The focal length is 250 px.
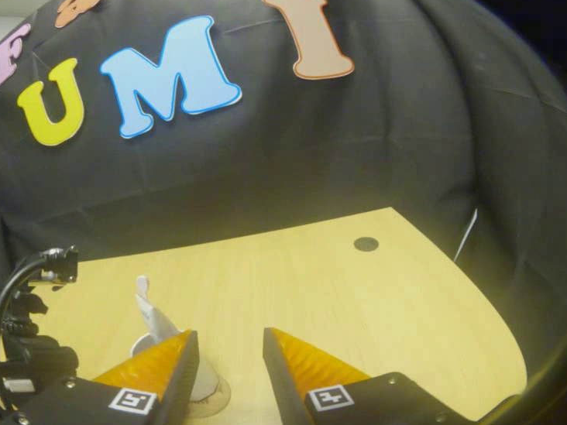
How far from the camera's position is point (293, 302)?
0.355 m

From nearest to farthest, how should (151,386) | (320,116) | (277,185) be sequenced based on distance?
(151,386) < (320,116) < (277,185)

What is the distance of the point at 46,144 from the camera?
1.618ft

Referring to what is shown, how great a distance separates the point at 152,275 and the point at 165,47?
2.041ft

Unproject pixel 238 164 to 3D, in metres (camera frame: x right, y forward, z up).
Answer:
(-0.100, 0.564, 0.128)

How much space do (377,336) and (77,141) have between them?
0.861 metres

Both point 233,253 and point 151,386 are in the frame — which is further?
point 233,253

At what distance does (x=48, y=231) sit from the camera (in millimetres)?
612

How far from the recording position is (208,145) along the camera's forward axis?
1.780ft

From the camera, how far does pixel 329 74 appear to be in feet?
1.564

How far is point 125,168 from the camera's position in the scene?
557 mm

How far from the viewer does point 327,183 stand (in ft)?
1.950

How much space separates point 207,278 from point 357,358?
31.4 cm

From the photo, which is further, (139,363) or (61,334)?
(61,334)

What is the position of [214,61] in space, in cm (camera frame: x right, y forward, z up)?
(-13.1, 45.3, 39.4)

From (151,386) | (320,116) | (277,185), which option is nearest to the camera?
(151,386)

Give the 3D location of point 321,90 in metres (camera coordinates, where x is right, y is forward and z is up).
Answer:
(0.099, 0.495, 0.309)

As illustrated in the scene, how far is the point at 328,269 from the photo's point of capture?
423mm

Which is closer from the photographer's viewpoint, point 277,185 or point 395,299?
point 395,299

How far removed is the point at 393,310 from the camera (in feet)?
0.993

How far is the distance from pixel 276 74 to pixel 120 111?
0.405 meters

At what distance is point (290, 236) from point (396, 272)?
0.841 ft

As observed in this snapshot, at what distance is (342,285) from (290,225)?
0.946ft
